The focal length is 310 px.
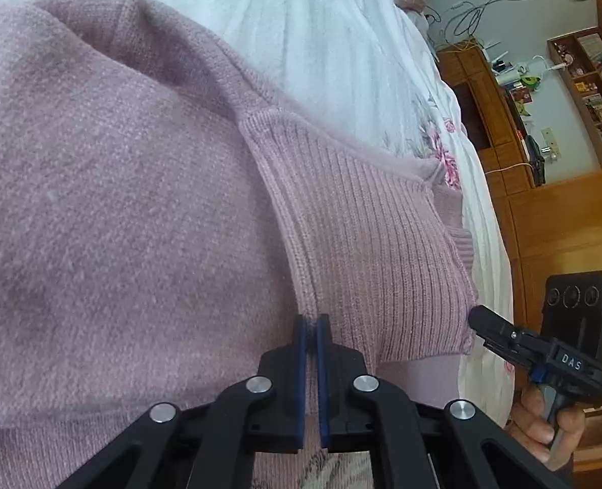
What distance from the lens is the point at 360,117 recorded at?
0.976 ft

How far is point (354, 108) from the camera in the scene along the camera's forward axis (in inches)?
11.42

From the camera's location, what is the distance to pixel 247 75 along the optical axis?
5.74 inches

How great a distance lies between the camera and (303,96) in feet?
0.777

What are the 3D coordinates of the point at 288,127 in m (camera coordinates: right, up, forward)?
(-0.007, 0.064, 0.162)

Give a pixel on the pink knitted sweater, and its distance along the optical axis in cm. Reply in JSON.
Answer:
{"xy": [108, 203], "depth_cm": 9.6}

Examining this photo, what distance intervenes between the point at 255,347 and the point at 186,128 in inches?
4.19

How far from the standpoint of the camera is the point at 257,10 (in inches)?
8.52

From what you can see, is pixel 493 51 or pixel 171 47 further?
pixel 493 51

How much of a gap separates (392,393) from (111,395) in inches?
3.64

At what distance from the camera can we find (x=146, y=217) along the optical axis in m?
0.108

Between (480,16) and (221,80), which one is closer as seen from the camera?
(221,80)

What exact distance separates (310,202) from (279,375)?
95 millimetres

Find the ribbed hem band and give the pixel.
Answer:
(360, 244)

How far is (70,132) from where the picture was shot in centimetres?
8.7

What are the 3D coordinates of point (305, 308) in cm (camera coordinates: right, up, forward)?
(0.2, -2.8, 13.5)

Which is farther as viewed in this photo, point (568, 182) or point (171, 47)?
point (568, 182)

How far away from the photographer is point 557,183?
4.195 ft

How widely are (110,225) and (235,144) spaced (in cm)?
7.6
